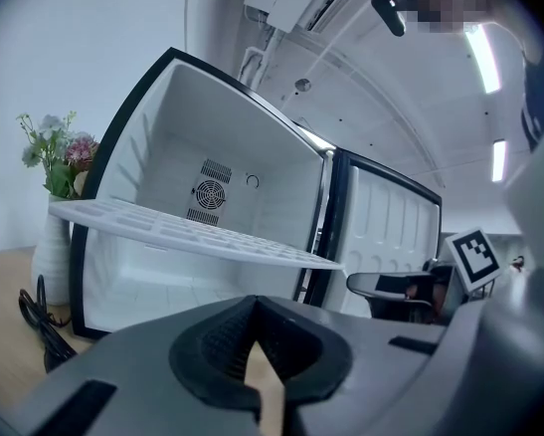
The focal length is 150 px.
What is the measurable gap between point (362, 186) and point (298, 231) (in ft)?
0.610

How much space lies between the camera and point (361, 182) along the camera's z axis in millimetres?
332

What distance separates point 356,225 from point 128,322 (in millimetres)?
477

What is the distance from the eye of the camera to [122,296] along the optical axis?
0.178 m

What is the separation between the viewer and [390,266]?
0.315 metres

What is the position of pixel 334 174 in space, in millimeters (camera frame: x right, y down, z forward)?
(144, -99, 330)

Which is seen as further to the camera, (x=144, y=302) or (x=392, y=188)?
(x=392, y=188)

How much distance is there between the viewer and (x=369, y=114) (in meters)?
2.383

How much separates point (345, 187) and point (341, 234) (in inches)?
4.07

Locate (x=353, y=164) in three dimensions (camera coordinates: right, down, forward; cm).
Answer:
(19.6, -12.6, 33.2)

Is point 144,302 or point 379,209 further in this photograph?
point 379,209

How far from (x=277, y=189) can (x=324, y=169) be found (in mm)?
144

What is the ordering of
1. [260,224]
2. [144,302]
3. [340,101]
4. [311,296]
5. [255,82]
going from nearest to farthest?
[144,302]
[311,296]
[260,224]
[255,82]
[340,101]

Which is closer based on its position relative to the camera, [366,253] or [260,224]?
[366,253]

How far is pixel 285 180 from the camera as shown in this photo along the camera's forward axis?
419mm

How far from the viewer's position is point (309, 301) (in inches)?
11.84

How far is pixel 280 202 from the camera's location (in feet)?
1.374

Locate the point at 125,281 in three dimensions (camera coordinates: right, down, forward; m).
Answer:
(-0.296, 0.130, 0.209)

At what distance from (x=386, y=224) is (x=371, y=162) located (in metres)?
0.155

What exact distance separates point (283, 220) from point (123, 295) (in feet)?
1.308

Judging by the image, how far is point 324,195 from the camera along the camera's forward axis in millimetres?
346

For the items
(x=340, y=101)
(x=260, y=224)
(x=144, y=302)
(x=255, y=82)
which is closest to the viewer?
(x=144, y=302)

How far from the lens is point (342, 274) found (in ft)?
0.965
